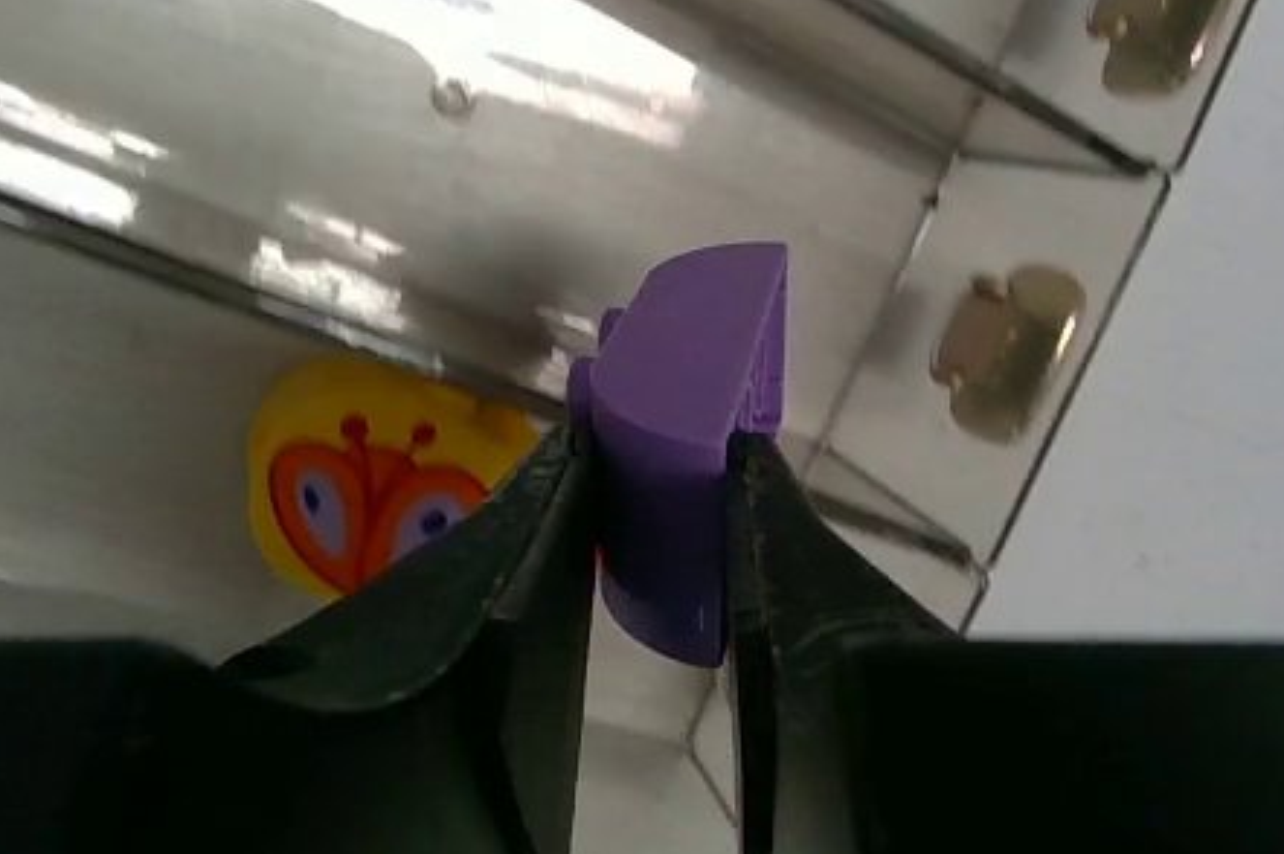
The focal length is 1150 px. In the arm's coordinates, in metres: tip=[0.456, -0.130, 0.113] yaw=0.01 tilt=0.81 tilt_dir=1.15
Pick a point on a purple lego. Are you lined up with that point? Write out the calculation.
Purple lego: at (684, 373)
Spot straight below the gripper: (496, 335)
Gap right in the image ≈ 0.000 m
Gap up in the image ≈ 0.013 m (measured in the arm's xy plane; from this camera angle, the point appears below the landing spot)
Image right, in the arm's axes = (cos(yaw), sin(yaw)) = (cos(0.01), sin(0.01)) = (1.000, 0.010)
Image up, in the arm's axes = (-sin(yaw), cos(yaw)) = (-0.010, 1.000)
Move = gap right × image right + gap up × image up = 0.000 × (1.000, 0.010) + 0.013 × (-0.010, 1.000) = (0.000, 0.013) m
New position = tip + move = (0.456, -0.130) + (0.000, 0.013) = (0.456, -0.117) m
Distance to move = √(0.000² + 0.013²) = 0.013 m
Lined up (within 0.02 m)? 0.013 < 0.02, so yes
